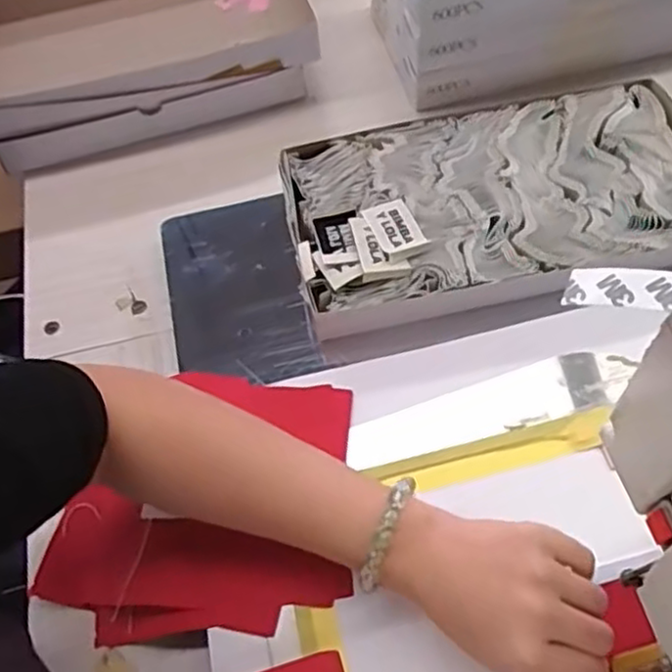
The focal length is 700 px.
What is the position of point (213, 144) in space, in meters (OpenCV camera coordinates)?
(-0.110, -0.173, 0.634)

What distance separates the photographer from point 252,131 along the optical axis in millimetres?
633

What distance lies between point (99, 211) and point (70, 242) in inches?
1.39

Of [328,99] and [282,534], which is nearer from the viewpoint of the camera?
[282,534]

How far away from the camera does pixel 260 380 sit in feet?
1.62

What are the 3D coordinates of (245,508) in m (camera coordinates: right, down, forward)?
(-0.051, 0.097, 0.399)

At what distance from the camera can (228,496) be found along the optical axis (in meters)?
0.40

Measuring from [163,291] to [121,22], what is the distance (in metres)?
0.30

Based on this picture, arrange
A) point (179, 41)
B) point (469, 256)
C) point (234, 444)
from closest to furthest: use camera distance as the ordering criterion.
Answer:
point (234, 444) → point (469, 256) → point (179, 41)

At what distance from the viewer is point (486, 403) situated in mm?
471

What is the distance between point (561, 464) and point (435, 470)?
8.0 centimetres

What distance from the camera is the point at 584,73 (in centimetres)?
64.7

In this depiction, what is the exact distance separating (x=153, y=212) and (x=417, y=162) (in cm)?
22.6

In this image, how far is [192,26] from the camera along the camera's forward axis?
0.68m

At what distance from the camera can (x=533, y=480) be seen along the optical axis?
17.44 inches

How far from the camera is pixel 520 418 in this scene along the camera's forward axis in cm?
46.1

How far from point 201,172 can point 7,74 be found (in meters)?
0.23

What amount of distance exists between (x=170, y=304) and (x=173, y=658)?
24.7 cm

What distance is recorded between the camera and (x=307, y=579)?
0.42 m

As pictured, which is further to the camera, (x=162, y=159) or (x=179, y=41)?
(x=179, y=41)

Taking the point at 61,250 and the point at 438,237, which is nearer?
the point at 438,237

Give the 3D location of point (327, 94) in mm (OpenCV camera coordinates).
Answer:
(-8, -225, 651)

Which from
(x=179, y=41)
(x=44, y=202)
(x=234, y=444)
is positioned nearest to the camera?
(x=234, y=444)
